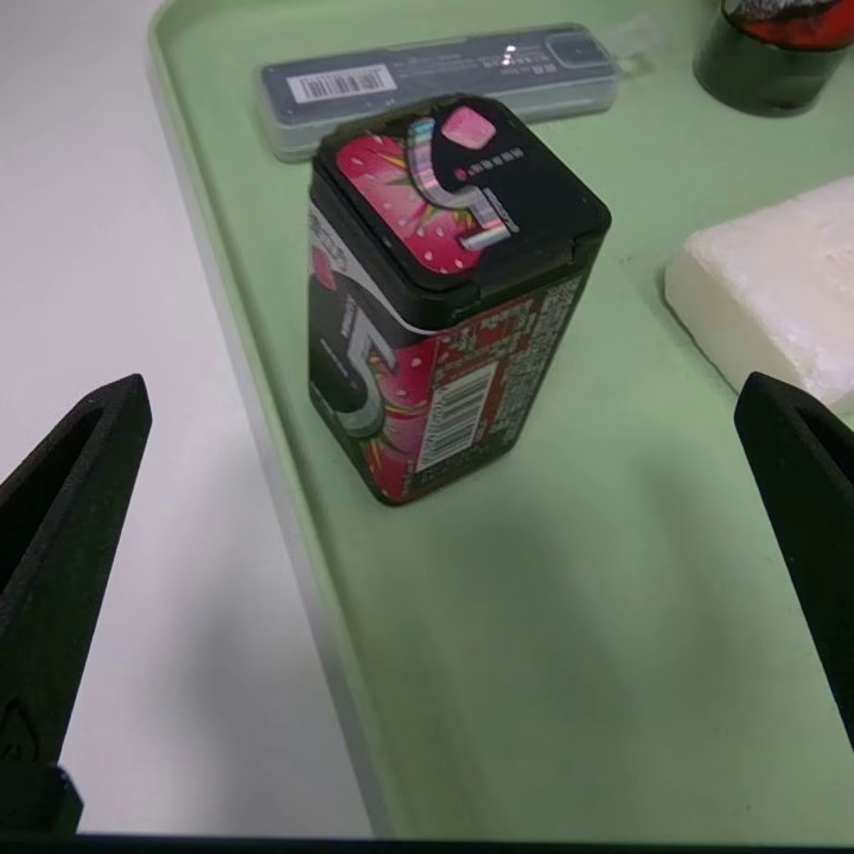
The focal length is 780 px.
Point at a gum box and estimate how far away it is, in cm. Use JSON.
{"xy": [446, 295], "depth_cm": 12.4}
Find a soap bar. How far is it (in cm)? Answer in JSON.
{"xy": [848, 280], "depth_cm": 21.0}
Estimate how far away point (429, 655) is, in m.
0.173
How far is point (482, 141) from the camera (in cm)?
14.0
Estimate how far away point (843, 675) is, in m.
0.095
